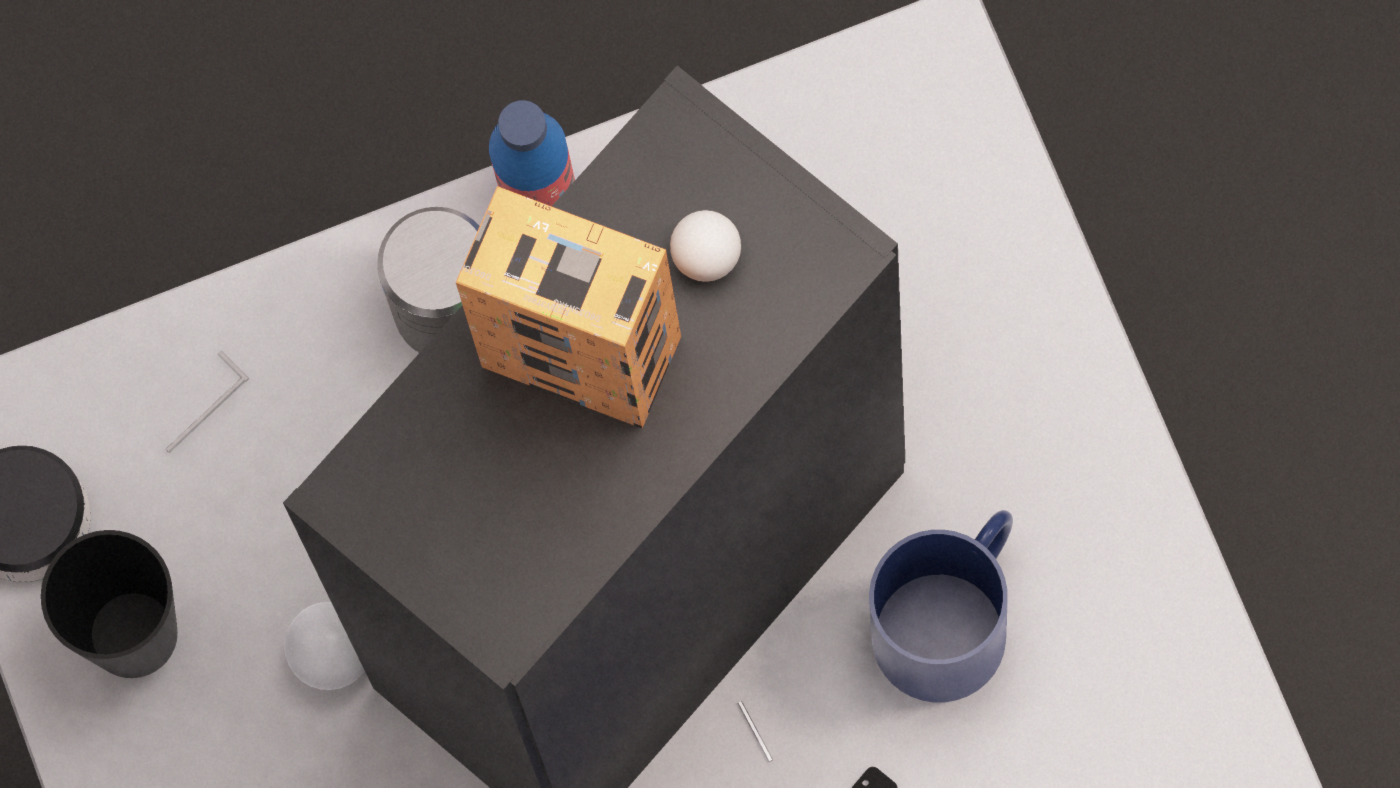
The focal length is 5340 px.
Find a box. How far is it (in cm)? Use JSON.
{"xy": [570, 306], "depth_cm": 283.8}
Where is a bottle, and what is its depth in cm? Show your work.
Location: (530, 153)
Edge pixels: (492, 163), (566, 145)
Size in the image = sqrt((566 - 492)^2 + (163 - 145)^2) = 76 px
Actual size ≈ 4.9 cm
Depth = focal length * actual size / size in the image = 5340 * 4.9 / 76 = 344.3 cm
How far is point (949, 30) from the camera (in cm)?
355.8
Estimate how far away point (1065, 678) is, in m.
3.436
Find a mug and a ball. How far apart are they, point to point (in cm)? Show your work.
Mug: at (941, 611), depth ≈ 344.7 cm
Ball: at (321, 649), depth ≈ 340.7 cm
Gap across the image ≈ 39.8 cm
Depth gap = 344.7 - 340.7 = 4.0 cm
Distance = sqrt(gap across the image^2 + depth gap^2) = sqrt(39.8^2 + 4.0^2) = 40.0 cm
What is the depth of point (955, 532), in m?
3.350
